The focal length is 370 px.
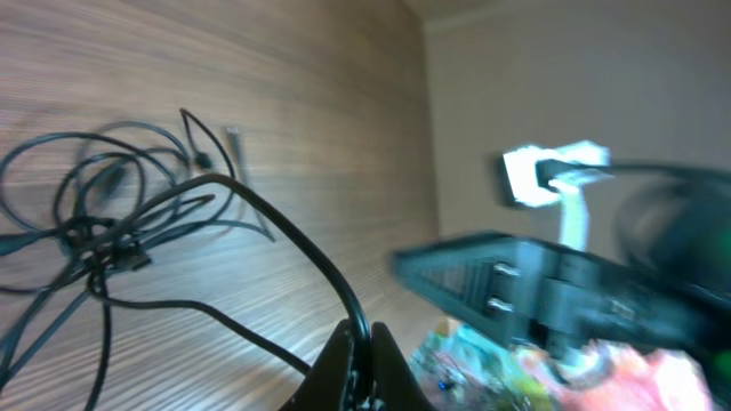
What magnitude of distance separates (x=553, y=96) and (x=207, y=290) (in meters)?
0.819

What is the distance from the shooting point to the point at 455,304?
23.1cm

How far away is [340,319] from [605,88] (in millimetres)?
732

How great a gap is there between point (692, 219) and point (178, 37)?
1.429 ft

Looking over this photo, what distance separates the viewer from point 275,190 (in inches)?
18.34

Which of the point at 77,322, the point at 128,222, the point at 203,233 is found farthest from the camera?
the point at 203,233

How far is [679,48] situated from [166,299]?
3.196ft

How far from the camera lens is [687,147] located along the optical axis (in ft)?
2.385

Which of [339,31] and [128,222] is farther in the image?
[339,31]

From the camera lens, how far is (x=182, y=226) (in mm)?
354

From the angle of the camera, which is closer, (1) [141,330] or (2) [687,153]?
(1) [141,330]

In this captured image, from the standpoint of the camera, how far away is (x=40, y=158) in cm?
26.1

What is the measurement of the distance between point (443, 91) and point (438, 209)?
30.4 centimetres

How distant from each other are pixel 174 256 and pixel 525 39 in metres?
0.874

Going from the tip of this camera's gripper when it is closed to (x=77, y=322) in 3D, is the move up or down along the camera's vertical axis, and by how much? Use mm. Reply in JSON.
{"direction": "down", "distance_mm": 54}

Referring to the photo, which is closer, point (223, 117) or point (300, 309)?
point (223, 117)

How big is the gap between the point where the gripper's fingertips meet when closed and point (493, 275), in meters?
0.158

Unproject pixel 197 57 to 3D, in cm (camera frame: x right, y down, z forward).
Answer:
(-17.3, -15.2, 37.5)

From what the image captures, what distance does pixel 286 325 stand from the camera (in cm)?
47.1

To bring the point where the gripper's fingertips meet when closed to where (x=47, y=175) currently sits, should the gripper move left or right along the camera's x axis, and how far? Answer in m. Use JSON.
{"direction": "left", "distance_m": 0.229}

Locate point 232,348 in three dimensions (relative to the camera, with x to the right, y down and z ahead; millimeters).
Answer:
(-145, 153, 398)

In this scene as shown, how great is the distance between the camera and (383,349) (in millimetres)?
74

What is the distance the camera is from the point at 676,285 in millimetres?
225

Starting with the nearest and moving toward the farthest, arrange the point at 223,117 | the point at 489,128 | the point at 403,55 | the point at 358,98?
the point at 223,117 → the point at 358,98 → the point at 403,55 → the point at 489,128

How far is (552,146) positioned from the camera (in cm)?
82.8

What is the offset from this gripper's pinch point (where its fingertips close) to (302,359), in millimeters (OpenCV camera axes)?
(-85, 170, 399)

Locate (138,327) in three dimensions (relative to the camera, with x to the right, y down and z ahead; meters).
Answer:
(-0.195, 0.103, 0.315)
